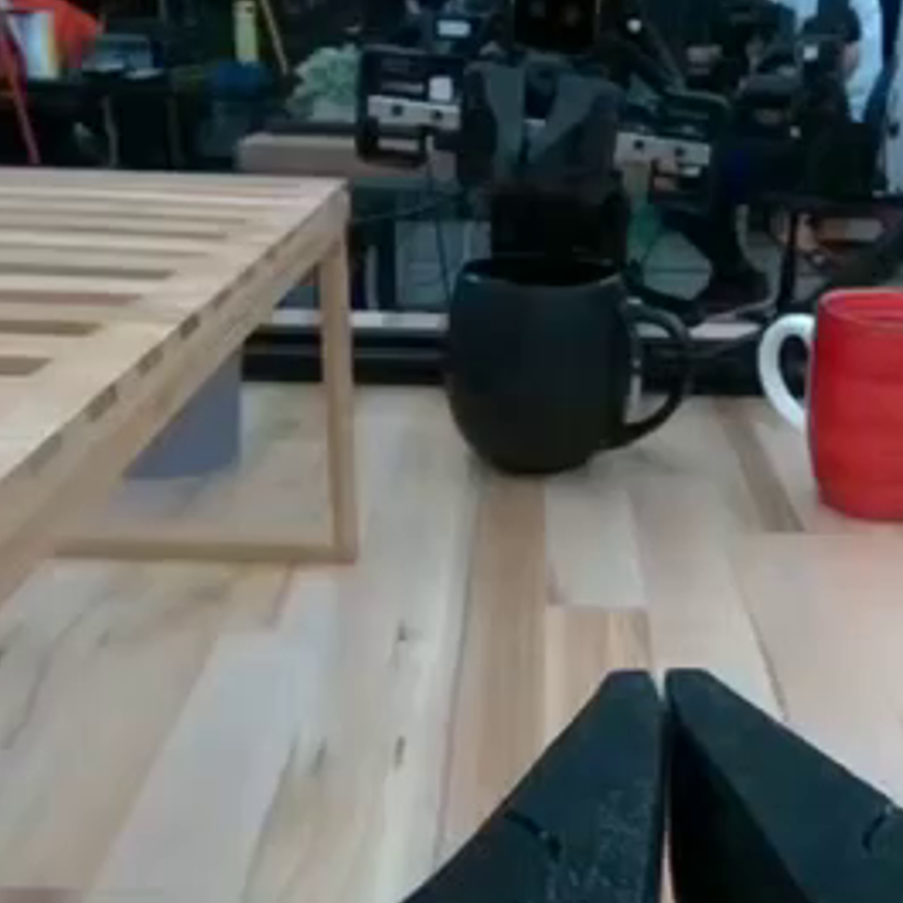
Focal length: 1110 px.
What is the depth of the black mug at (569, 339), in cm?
61.4
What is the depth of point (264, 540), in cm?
53.4
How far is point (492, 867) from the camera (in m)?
0.066
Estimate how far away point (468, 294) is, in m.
0.598
